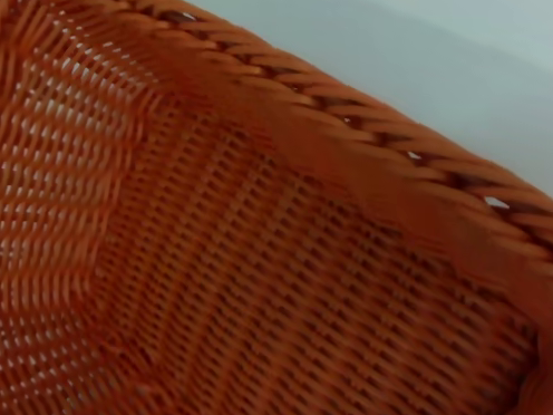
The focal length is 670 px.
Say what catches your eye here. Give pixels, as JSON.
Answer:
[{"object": "orange basket", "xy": [233, 281]}]

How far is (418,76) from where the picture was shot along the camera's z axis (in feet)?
0.882

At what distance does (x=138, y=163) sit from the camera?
340 millimetres

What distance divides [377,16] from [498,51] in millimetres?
57

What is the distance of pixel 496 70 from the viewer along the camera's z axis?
9.84 inches

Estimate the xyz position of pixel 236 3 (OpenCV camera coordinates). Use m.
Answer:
(-0.019, -0.100, 0.333)

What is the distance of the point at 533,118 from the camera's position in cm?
24.0

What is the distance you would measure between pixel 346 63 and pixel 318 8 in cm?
3.2

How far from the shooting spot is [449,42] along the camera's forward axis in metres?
0.263

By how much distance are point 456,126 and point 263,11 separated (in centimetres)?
11.7

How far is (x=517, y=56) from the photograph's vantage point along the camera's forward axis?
0.246 m

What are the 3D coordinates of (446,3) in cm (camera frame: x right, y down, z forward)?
(6.6, -7.9, 26.5)

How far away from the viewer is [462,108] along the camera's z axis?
0.256 meters

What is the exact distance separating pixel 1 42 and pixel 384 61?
0.511 ft

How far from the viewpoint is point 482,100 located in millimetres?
252
